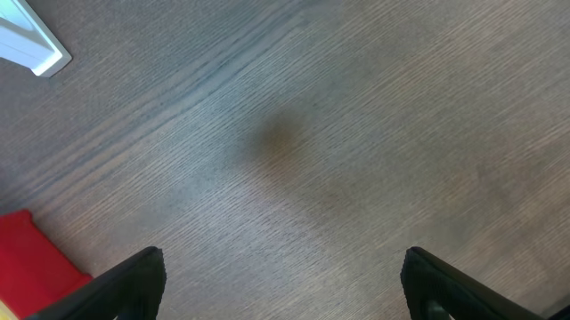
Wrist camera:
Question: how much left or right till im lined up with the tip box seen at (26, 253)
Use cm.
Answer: Left 19.1cm.

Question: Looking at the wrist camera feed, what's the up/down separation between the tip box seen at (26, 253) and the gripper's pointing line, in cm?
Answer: Down 8.7cm.

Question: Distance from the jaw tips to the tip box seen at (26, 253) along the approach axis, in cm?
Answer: 7.9cm.

